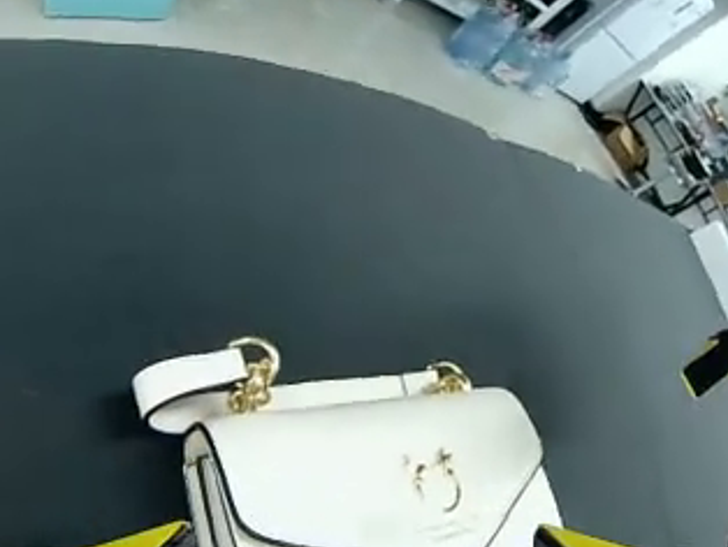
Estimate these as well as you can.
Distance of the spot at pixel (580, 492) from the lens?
Depth: 14.4 inches.
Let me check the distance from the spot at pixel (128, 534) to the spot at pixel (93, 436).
Estimated: 1.8 inches.
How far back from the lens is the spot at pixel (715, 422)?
It's roughly 27.8 inches from the lens.
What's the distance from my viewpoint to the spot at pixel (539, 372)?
Approximately 16.0 inches.
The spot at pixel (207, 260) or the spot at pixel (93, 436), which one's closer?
The spot at pixel (93, 436) sits closer.
